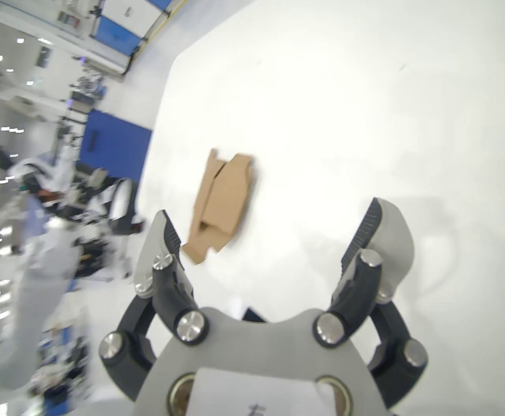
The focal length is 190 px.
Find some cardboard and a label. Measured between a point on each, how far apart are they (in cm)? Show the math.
Cardboard: at (223, 192), depth ≈ 34.8 cm
Label: at (223, 393), depth ≈ 4.5 cm
Offset across the image ≈ 8.4 cm
Depth offset = 34.8 - 4.5 = 30.3 cm
Straight-line distance = √(offset across the image² + depth offset²) = √(8.4² + 30.3²) = 31.4 cm
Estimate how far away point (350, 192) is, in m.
0.216
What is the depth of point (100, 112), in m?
1.146
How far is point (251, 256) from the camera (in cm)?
29.3
